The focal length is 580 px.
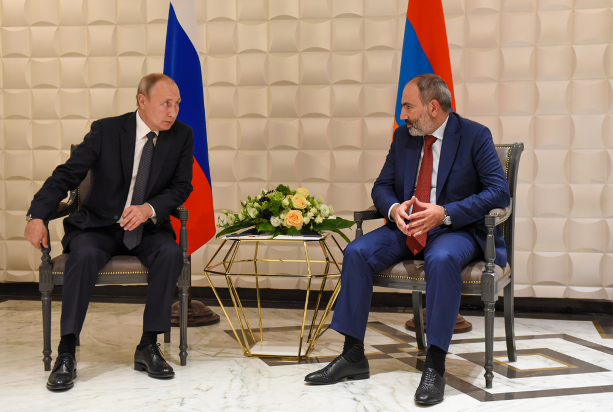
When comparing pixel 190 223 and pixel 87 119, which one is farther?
pixel 87 119

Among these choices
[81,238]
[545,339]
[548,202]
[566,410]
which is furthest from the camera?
[548,202]

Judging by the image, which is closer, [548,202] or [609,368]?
[609,368]

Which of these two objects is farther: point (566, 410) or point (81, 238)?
point (81, 238)

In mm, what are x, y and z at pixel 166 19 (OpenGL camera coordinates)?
(-1072, 1424, -4406)

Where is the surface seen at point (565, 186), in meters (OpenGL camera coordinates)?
(1.83, 0.14, -4.07)

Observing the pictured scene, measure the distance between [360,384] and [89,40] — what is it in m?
3.43

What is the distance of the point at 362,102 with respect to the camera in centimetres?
428

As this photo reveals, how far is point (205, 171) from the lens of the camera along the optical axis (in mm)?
3660

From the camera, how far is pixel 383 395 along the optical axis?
251 centimetres

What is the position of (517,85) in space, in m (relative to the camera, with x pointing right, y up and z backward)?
(1.49, 0.85, -4.07)

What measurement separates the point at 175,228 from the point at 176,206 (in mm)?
709

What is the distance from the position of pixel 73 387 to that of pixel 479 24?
3438 mm

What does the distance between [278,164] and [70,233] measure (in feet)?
5.90

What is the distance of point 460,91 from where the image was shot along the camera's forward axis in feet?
13.5

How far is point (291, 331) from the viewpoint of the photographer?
3.59 meters

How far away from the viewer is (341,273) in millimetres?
2779

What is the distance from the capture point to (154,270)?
2.82 m

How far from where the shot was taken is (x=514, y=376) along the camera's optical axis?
277 centimetres

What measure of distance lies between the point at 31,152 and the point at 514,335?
382 centimetres

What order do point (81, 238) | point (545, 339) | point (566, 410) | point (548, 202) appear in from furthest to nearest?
1. point (548, 202)
2. point (545, 339)
3. point (81, 238)
4. point (566, 410)

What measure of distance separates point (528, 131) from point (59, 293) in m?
3.85

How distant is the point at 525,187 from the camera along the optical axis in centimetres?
411
